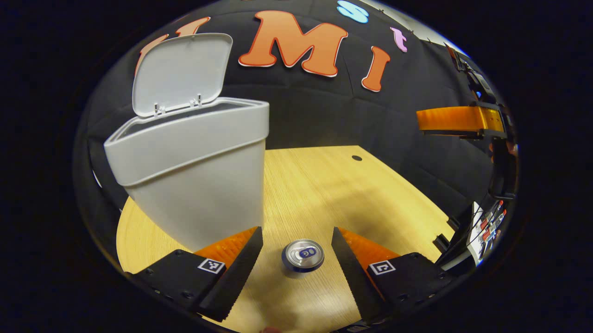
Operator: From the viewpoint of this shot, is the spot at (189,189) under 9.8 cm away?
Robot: No
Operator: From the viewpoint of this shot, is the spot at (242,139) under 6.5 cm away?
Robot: No
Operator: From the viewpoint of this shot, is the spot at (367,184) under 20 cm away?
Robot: No
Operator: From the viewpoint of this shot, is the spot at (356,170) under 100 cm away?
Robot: Yes
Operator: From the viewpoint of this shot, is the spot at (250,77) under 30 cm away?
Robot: No
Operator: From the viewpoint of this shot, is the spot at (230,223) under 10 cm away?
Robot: No
